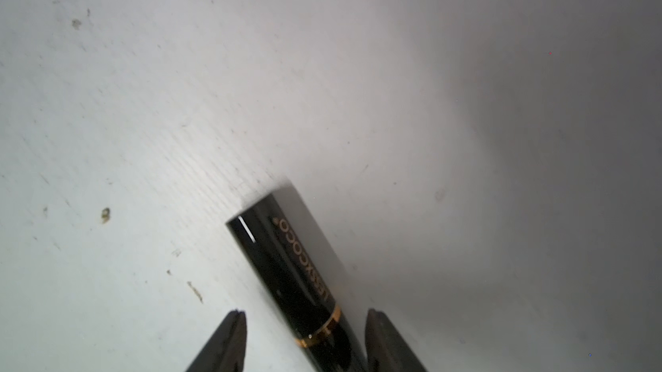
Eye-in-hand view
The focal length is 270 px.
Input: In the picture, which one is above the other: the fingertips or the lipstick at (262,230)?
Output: the lipstick at (262,230)
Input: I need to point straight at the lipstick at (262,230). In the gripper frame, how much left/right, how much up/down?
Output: left 1.4 cm and up 3.1 cm
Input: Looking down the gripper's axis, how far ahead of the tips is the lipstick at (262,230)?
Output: approximately 1.1 cm
